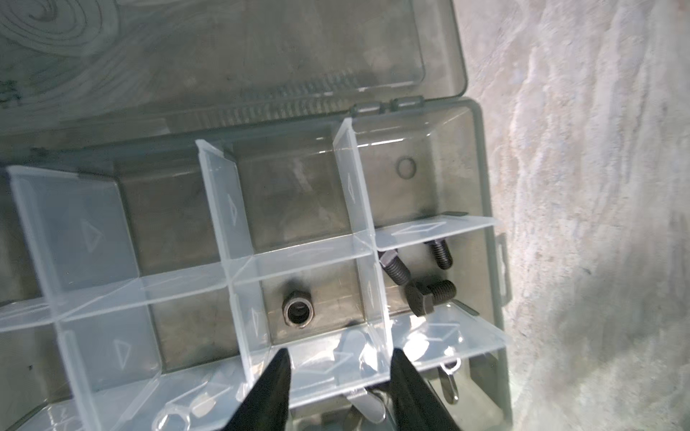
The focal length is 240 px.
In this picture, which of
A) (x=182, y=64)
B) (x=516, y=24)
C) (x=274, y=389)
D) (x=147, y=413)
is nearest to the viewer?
(x=274, y=389)

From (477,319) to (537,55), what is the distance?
0.646 ft

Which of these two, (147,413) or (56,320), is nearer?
(56,320)

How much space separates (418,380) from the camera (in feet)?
0.243

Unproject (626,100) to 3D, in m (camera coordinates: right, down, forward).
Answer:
(0.244, -0.096, 0.205)

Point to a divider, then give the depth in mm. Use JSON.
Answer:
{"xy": [358, 187], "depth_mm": 120}

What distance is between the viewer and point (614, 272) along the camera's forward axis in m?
0.216

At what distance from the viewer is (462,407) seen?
0.170 metres

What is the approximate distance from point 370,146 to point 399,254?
78 mm

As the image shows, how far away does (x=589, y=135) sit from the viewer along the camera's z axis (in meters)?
0.202

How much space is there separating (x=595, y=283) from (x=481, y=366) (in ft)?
0.464

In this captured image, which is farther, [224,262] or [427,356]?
[427,356]

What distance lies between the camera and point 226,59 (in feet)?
0.519

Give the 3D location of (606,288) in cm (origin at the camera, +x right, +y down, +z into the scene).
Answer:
(24.0, 5.6, 21.6)

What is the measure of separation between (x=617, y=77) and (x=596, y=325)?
201 mm

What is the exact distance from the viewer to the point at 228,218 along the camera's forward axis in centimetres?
12.6

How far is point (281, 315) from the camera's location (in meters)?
0.174

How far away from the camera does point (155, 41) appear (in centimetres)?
15.2
